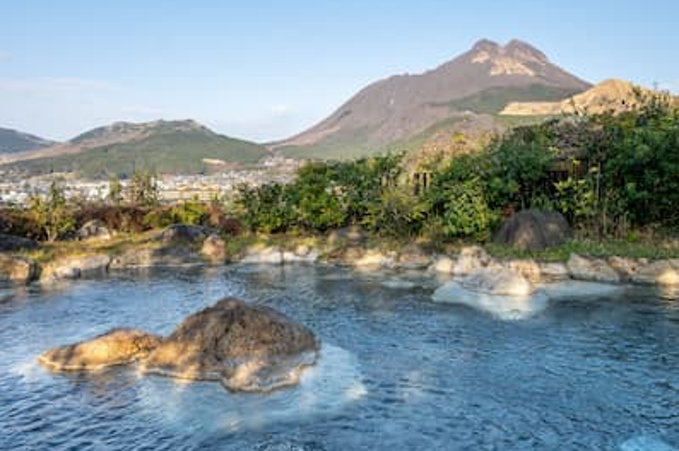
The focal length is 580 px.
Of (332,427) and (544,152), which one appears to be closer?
(332,427)

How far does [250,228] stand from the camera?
92.3ft

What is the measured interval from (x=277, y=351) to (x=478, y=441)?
13.2ft

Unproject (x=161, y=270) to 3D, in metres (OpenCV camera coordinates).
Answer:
(-6.32, 1.55, 21.54)

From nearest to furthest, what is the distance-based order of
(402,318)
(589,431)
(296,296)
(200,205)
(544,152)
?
(589,431) → (402,318) → (296,296) → (544,152) → (200,205)

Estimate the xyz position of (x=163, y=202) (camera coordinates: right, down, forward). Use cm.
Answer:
(-952, -136, 3235)

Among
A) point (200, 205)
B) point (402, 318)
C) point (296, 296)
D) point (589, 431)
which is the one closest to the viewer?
point (589, 431)

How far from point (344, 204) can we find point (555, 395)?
17886mm

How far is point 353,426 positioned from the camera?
312 inches

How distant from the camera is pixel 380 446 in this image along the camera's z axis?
735 cm

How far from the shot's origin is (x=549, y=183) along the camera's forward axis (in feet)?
74.6

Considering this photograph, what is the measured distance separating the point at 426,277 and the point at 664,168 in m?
9.14

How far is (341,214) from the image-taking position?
25941mm

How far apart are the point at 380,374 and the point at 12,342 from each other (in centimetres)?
765

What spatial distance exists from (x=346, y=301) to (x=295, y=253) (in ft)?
26.8

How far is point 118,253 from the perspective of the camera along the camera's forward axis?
75.2 feet

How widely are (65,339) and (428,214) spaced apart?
1488cm

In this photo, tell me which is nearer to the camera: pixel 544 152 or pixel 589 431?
pixel 589 431

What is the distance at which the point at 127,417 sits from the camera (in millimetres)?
8469

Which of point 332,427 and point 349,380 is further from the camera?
point 349,380

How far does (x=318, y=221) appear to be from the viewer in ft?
85.2

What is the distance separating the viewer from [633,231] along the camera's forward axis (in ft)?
66.8

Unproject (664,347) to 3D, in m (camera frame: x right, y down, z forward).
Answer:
(6.16, 2.30, 10.70)
